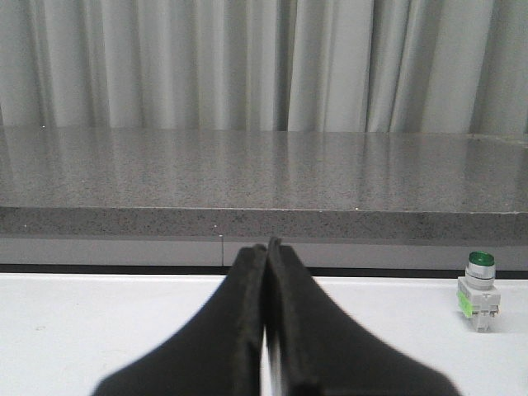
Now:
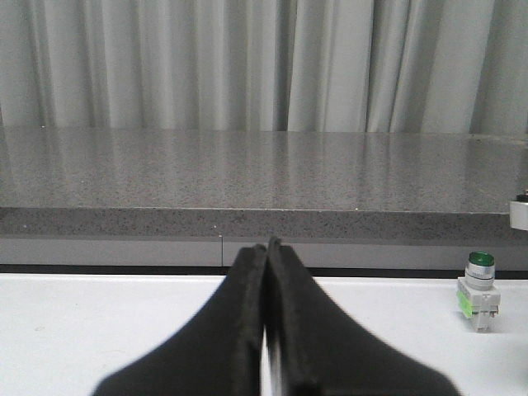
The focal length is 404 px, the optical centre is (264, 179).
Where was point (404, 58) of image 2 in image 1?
[404, 58]
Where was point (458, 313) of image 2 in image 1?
[458, 313]
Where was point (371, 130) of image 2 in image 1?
[371, 130]
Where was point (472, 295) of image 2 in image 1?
[472, 295]
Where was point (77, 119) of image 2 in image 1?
[78, 119]
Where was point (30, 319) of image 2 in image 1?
[30, 319]
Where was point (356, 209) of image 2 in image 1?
[357, 208]
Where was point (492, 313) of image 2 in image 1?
[492, 312]
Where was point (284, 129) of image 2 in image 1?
[284, 129]
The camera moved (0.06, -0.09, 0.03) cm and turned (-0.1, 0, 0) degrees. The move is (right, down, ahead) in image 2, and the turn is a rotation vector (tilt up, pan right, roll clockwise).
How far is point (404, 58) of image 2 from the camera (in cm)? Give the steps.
Same point in image 1: (404, 58)
Lens distortion: small
With the camera's turn undone = (404, 58) rotated by (0.1, 0, 0) degrees = (404, 57)
Disparity in y = 57 - 58 = -1 px, too small to triangulate
Estimated depth ~ 107.5 cm
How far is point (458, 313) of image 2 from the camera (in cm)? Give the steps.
Same point in image 1: (458, 313)
Lens distortion: small
With the camera's turn undone = (458, 313) rotated by (0.1, 0, 0) degrees = (458, 312)
Disparity in y = 312 - 313 = -1 px, too small to triangulate
Estimated depth ~ 46.8 cm
